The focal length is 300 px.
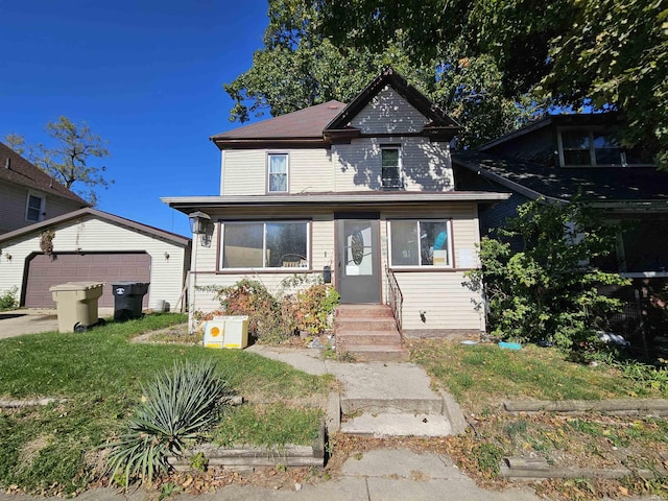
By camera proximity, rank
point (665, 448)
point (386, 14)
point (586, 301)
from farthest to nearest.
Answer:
1. point (386, 14)
2. point (586, 301)
3. point (665, 448)

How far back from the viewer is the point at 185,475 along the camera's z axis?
9.05ft

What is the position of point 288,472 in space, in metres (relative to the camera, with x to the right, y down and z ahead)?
(-0.43, 2.12, 2.83)

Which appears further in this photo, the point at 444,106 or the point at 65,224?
the point at 444,106

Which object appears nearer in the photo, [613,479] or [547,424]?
[613,479]

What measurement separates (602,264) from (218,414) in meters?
10.5

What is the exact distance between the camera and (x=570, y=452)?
10.0 ft

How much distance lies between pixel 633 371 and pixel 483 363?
7.61ft

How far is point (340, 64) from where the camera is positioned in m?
16.5

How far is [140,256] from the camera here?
38.3 feet

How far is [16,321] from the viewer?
8617 millimetres

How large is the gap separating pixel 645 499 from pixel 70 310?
10.1 metres

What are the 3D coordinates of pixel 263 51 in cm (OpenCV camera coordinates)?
(-435, -1227, 1827)

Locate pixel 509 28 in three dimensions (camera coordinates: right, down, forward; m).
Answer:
(3.61, -4.56, 6.09)

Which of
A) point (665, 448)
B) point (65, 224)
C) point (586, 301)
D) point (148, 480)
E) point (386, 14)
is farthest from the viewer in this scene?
point (65, 224)

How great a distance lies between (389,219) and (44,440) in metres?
6.95

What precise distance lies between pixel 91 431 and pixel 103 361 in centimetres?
216

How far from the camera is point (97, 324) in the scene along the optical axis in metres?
7.70

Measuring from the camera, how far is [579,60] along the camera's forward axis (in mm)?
4805

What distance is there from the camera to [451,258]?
748 centimetres

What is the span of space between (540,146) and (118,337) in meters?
15.0

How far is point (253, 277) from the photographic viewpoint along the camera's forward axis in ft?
24.4

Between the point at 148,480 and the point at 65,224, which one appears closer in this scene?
the point at 148,480
